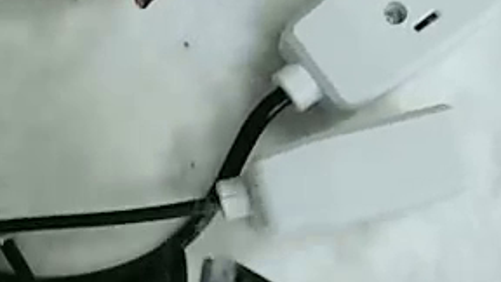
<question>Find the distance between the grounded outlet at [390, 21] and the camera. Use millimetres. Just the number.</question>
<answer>196</answer>
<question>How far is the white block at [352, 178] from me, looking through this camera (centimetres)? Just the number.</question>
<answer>18.8</answer>
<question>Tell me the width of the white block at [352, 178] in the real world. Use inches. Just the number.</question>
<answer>0.9</answer>
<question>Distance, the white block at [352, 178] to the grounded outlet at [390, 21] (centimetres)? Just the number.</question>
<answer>4.1</answer>
